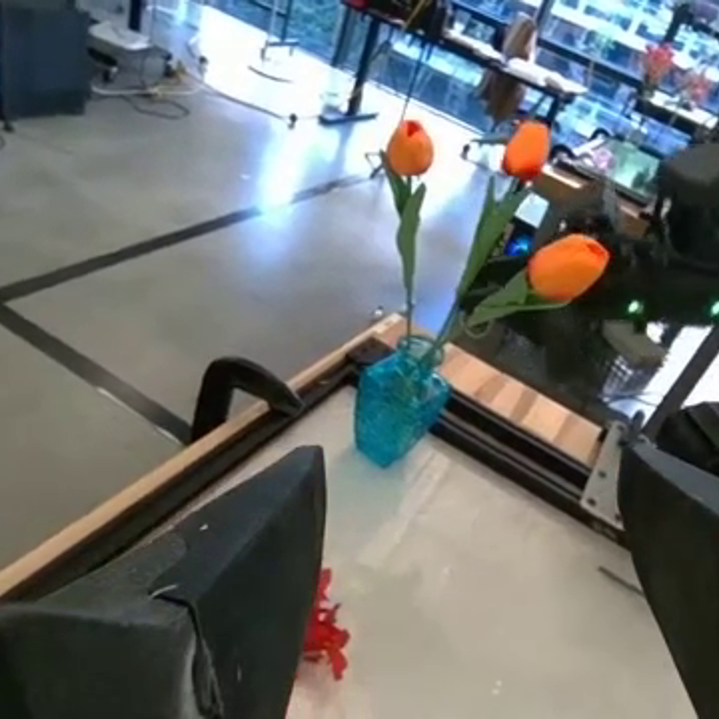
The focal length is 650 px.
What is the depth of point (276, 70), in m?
4.702
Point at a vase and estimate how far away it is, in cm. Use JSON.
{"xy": [404, 390], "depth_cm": 58.2}
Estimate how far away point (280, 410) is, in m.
0.621
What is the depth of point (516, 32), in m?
3.850
